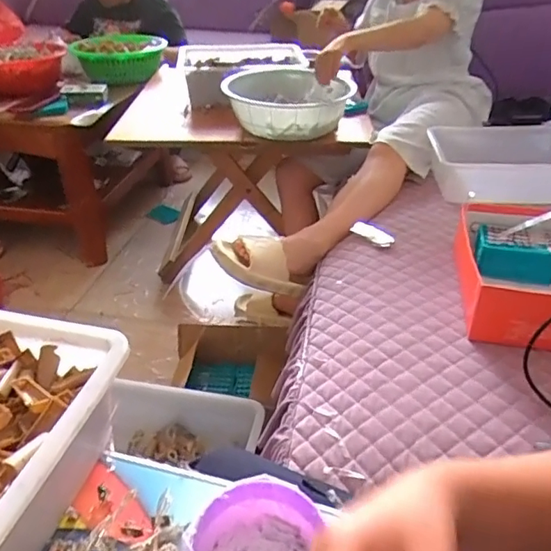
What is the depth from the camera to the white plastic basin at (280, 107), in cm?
133.3
